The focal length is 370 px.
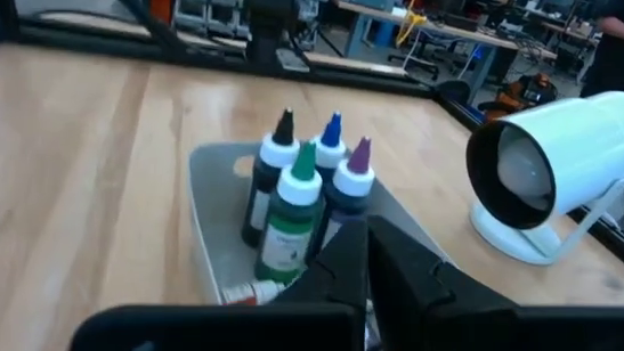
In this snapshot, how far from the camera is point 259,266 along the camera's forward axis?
0.28 metres

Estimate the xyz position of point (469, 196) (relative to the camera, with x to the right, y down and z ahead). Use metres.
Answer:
(0.204, 0.027, 0.467)

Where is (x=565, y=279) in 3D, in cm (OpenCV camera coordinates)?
(26.6, 10.9, 37.3)

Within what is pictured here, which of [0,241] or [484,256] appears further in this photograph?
[484,256]

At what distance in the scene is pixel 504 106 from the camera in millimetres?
2556

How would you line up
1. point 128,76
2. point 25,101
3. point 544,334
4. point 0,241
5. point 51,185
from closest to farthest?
point 544,334 → point 0,241 → point 51,185 → point 25,101 → point 128,76

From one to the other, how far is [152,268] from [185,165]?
0.14 metres

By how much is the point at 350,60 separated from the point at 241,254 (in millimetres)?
637

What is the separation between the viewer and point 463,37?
94.98 inches

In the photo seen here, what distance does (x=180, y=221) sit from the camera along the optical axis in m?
0.32

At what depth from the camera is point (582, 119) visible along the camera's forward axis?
1.032 ft

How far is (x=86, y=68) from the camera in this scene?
0.51 metres

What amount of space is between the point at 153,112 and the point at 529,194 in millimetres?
431

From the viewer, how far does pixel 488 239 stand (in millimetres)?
394

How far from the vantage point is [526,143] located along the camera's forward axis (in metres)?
0.34

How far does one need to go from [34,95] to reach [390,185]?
425 mm

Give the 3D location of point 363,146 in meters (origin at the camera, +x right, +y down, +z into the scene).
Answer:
(0.036, -0.020, 0.252)

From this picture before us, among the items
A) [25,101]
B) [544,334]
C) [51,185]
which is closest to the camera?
[544,334]

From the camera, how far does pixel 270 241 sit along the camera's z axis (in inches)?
10.10

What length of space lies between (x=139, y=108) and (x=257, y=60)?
23.9cm

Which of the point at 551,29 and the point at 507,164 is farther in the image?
the point at 551,29

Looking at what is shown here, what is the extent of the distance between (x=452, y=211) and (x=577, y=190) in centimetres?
14.5

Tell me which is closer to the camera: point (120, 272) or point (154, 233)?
point (120, 272)
